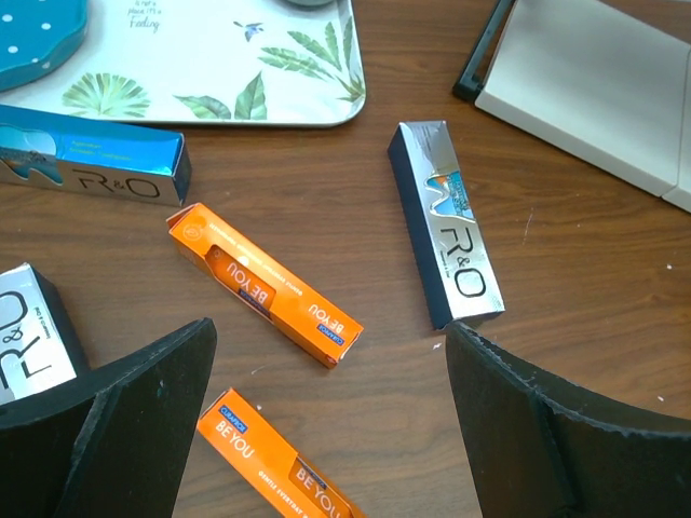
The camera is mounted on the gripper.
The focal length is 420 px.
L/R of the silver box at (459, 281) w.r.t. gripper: Right
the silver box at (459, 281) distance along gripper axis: 13.1 centimetres
